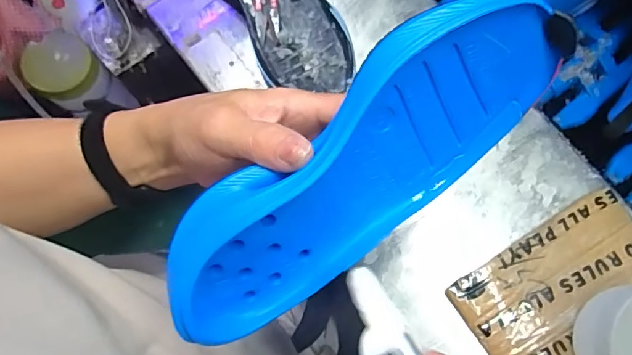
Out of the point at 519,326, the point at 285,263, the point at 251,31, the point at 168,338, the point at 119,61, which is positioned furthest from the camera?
the point at 119,61

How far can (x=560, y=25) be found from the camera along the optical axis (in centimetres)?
23.3

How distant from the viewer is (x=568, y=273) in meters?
0.395

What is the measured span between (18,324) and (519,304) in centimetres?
35.8

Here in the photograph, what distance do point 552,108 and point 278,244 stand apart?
37.5 cm

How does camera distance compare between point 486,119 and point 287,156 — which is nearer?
point 287,156

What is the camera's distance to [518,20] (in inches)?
9.32

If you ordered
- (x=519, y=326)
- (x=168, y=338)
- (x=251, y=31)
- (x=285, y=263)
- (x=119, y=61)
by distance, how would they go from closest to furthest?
(x=285, y=263) < (x=168, y=338) < (x=519, y=326) < (x=251, y=31) < (x=119, y=61)

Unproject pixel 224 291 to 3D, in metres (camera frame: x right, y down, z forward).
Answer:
(-0.050, 0.064, 0.265)

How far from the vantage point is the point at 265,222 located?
256 millimetres

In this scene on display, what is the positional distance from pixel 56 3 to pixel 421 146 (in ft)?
2.257

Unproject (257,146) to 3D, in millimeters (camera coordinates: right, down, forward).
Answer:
(-30, -15, 256)

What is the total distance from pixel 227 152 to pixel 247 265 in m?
0.064

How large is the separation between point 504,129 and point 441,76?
5.7 cm

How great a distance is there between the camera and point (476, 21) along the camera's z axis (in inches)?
9.16

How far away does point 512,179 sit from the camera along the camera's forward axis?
17.09 inches

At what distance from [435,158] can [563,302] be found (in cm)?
21.4

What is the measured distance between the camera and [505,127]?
0.909ft

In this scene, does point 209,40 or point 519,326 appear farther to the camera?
point 209,40

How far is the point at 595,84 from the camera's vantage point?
0.491 meters

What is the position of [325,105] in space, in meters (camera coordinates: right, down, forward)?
(0.007, -0.043, 0.293)

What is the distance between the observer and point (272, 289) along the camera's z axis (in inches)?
10.91

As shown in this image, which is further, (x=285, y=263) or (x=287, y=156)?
(x=285, y=263)
